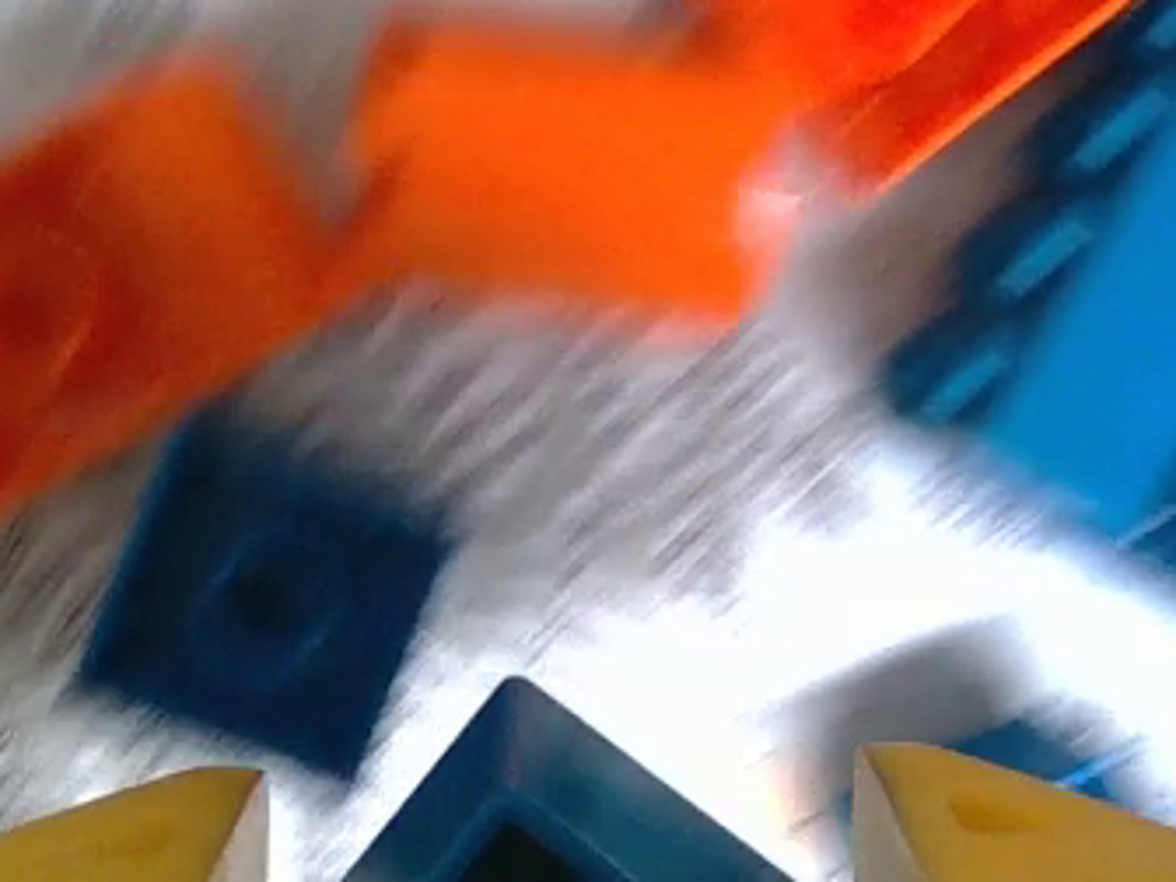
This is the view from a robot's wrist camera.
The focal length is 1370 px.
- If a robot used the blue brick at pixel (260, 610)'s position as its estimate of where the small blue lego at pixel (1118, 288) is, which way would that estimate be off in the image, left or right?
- left
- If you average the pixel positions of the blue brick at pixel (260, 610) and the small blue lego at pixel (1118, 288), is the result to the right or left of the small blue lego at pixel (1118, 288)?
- left
